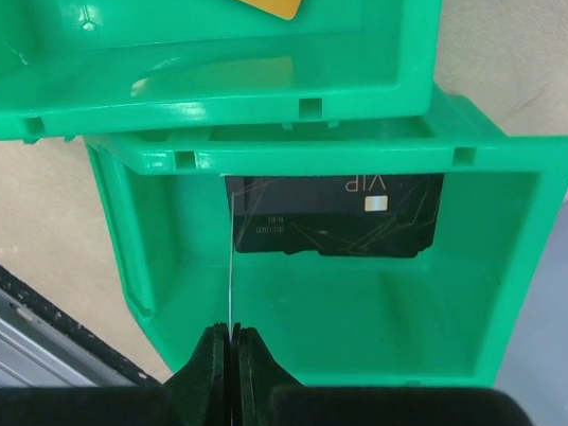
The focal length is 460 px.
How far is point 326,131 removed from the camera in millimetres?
157

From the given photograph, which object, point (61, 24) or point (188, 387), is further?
point (61, 24)

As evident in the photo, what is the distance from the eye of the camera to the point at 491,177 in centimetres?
19.2

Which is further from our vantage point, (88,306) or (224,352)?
(88,306)

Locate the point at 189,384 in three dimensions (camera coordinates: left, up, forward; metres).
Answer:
(0.017, -0.031, 0.082)

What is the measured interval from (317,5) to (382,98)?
0.256 ft

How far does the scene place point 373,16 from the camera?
0.173m

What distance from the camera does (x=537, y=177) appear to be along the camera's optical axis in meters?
0.158

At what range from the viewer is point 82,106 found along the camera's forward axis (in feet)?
0.463

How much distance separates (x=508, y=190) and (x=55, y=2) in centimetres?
20.0

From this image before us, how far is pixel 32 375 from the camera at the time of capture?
1.091 ft

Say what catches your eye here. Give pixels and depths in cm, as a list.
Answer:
- black VIP card [333,217]: 24.8 cm
- thin credit card [231,260]: 26.5 cm

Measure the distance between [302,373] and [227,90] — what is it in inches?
5.28

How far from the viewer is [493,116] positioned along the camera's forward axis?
0.751 ft

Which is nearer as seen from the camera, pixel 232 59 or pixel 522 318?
pixel 232 59

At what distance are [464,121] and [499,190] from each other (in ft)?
0.114

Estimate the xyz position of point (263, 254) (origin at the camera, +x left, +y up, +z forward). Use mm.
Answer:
(12, -24, 264)

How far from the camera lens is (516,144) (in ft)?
0.496
